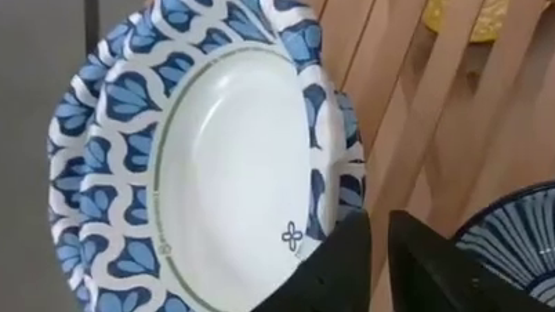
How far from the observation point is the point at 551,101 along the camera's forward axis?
189 mm

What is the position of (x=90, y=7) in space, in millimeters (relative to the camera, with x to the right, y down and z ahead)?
(-727, -585, 1858)

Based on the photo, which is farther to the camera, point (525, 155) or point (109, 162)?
point (109, 162)

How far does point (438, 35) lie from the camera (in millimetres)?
216

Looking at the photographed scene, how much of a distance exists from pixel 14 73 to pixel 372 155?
86.22 inches

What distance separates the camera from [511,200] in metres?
0.14

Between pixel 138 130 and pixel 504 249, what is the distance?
0.628 feet

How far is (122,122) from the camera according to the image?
0.25 m

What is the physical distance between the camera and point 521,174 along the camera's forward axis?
7.60 inches

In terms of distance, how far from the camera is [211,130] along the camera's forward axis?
9.36 inches

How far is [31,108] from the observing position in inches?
78.21

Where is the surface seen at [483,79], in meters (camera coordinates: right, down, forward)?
(0.099, -0.037, 0.203)

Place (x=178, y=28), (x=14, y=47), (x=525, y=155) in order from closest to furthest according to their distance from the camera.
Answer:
1. (x=525, y=155)
2. (x=178, y=28)
3. (x=14, y=47)

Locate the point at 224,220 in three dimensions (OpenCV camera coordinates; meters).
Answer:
(-0.026, 0.032, 0.228)

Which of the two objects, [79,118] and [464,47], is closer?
[464,47]

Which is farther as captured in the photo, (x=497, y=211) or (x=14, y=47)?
(x=14, y=47)

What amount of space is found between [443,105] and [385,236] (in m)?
0.13

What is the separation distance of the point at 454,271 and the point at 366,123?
0.540ft

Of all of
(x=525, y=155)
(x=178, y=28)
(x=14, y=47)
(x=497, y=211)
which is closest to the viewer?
(x=497, y=211)

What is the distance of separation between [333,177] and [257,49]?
0.304ft

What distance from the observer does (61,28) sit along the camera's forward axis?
6.378 feet

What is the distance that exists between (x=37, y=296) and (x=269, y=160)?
1985mm

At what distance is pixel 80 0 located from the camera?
1906 millimetres
